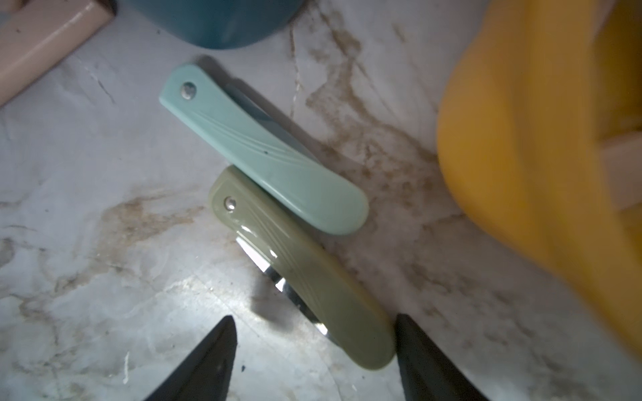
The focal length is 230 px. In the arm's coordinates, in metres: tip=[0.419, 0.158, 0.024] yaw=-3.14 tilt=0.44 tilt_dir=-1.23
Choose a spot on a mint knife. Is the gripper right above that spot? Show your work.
Mint knife: at (264, 156)
Where the gripper would land: (317, 327)
Gap right in the image ≈ -0.021 m
Gap up in the image ≈ 0.067 m
Image right, in the arm's axes = (cos(yaw), sin(yaw)) = (cos(-3.14), sin(-3.14)) = (-1.000, -0.002)
Image up, in the arm's axes = (-sin(yaw), cos(yaw)) = (0.002, -1.000)
Move = gap right · image right + gap up · image up = -0.021 · (-1.000, -0.002) + 0.067 · (0.002, -1.000) = (0.021, -0.067) m
Target = tip + move = (0.419, 0.158) + (0.021, -0.067) = (0.440, 0.091) m
Distance to move = √(0.021² + (-0.067)²) = 0.070 m
Lined up (within 0.02 m)? 0.070 ≥ 0.02, so no
